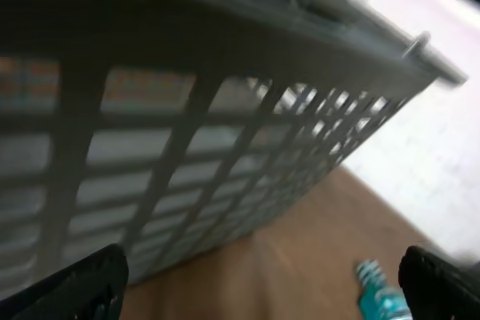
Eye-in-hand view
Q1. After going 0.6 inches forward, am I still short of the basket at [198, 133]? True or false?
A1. true

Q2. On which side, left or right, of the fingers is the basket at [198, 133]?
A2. left

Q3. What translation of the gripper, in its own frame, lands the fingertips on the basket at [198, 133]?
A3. left 1.0 inches, up 1.2 inches, forward 1.5 inches

